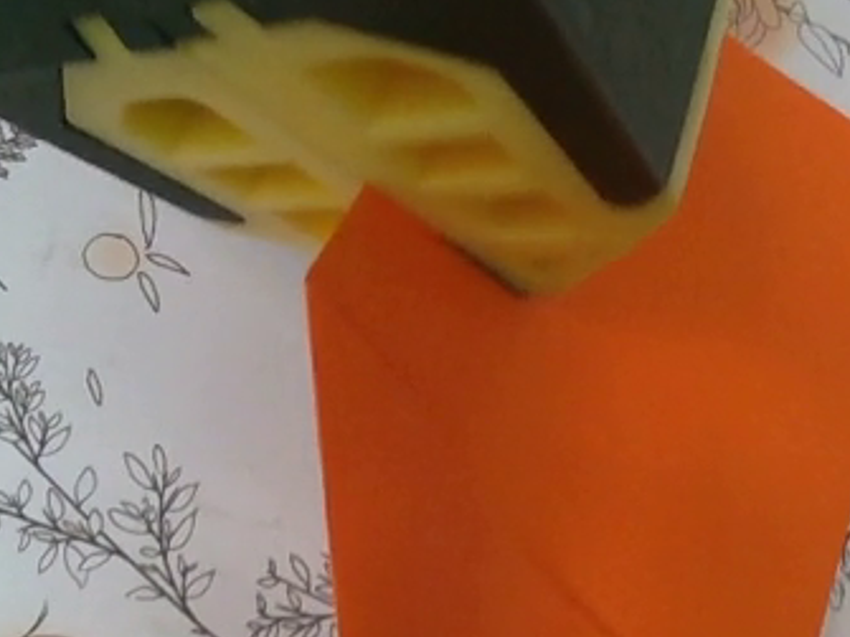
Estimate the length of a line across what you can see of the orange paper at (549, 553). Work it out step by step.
Actual span ≈ 7.3 cm
Edge pixels: (328, 505), (821, 613)
Span in the image = √((821 - 328)² + (613 - 505)²) = 505 px
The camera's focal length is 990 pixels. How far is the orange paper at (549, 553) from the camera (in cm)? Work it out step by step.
Distance from the camera = focal length × actual span / span in the image = 990 × 7.3 / 505 = 14.3 cm
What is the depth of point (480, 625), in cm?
13.5
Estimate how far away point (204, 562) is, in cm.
13.8
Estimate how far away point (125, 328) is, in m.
0.147
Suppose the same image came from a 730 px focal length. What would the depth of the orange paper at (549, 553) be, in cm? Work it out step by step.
Distance from the camera = focal length × actual span / span in the image = 730 × 7.3 / 505 = 10.6 cm
